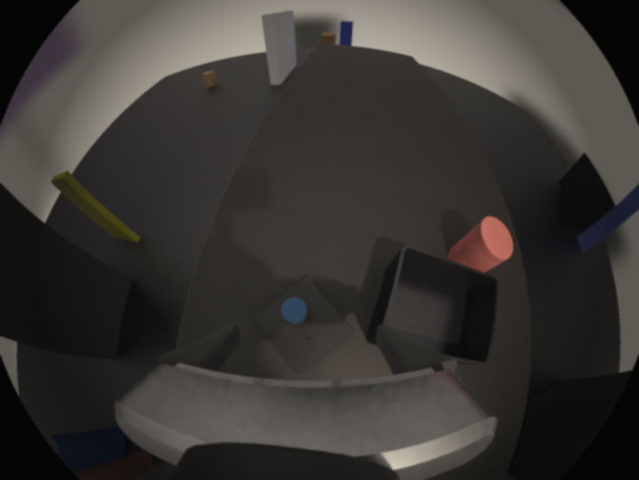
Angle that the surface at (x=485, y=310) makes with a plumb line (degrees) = 0
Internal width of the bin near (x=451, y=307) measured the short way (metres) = 0.092
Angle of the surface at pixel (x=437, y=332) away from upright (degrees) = 90
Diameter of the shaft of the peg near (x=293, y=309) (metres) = 0.025
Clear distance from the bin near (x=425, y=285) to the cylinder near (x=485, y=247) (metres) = 0.010
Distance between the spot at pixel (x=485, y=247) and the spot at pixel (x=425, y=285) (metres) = 0.086
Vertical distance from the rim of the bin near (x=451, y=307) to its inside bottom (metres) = 0.052
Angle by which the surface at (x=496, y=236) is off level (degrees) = 0
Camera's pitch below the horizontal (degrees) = 63
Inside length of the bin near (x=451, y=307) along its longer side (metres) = 0.123
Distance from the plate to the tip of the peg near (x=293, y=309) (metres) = 0.022
